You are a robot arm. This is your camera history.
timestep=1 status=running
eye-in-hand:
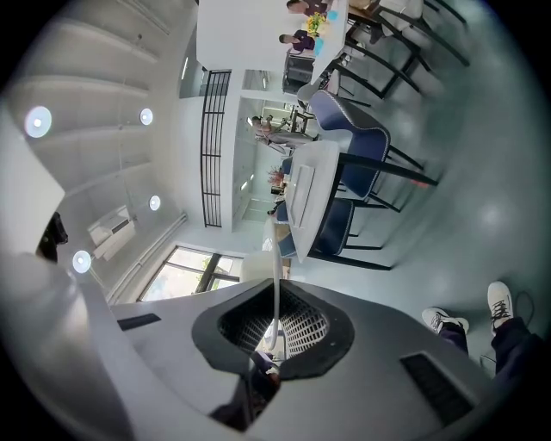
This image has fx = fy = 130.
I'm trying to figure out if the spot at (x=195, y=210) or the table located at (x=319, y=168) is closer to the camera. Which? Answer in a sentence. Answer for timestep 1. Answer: The table located at (x=319, y=168) is nearer the lens.
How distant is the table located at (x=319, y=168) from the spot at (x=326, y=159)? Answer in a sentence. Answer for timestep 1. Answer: I'd say 0.07 m.
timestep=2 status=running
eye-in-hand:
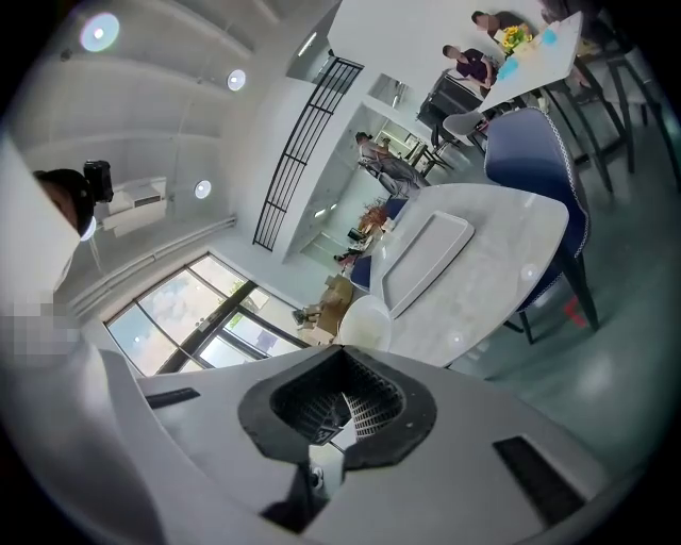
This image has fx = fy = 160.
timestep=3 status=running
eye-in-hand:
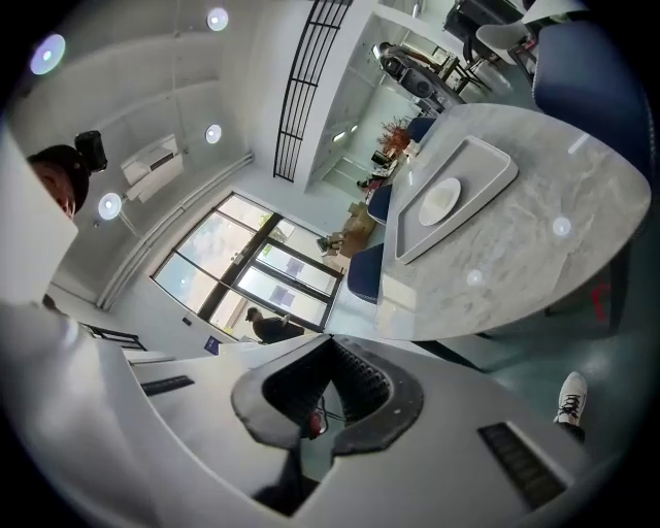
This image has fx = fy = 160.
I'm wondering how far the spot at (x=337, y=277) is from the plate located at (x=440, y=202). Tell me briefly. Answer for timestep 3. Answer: Around 3.90 m, point to point.
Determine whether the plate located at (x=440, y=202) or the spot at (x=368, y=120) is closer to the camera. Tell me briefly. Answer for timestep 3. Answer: Going with the plate located at (x=440, y=202).
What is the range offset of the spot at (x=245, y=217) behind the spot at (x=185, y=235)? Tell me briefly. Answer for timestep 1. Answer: Estimated 1.74 m.
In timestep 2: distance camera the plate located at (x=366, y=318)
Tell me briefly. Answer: Around 0.27 m.
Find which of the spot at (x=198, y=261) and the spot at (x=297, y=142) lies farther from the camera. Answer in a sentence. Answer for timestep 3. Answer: The spot at (x=297, y=142) is deeper.
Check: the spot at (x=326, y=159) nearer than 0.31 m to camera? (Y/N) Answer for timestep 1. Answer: N
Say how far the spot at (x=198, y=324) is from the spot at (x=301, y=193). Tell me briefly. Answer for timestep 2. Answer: Around 4.18 m, point to point.
